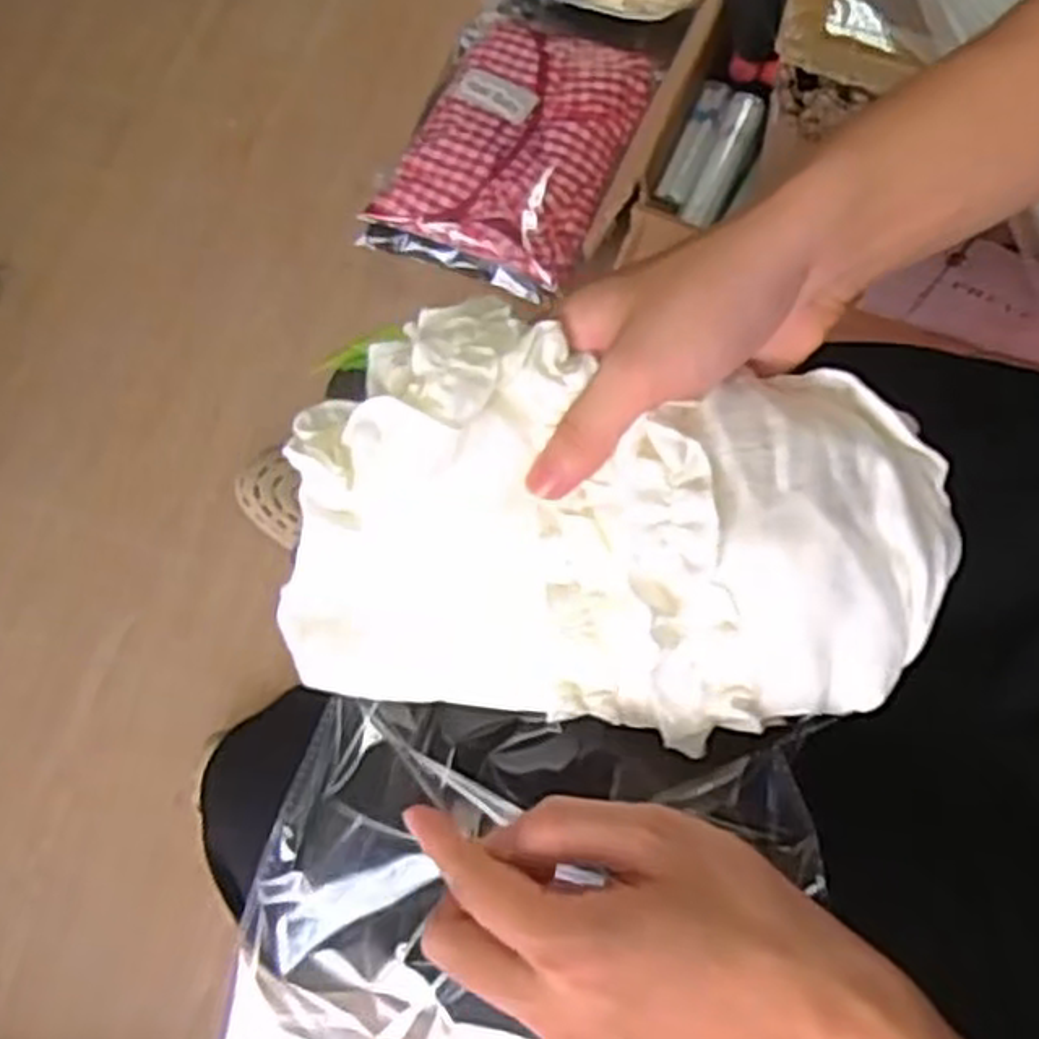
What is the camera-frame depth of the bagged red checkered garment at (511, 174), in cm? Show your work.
Edges: (558, 30), (452, 271)
Physical size parallel to the image plane: about 27.5 cm
Size in the image = sqrt((558 - 452)^2 + (271 - 30)^2) = 263 px
Focal length: about 1060 px
Depth = focal length * physical size / size in the image = 1060 * 27.5 / 263 = 110.8 cm
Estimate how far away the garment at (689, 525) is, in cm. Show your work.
Edges: (281, 451), (960, 559)
Physical size parallel to the image plane: about 25.1 cm
Size in the image = sqrt((960 - 281)^2 + (559 - 451)^2) = 688 px
Depth = focal length * physical size / size in the image = 1060 * 25.1 / 688 = 38.7 cm
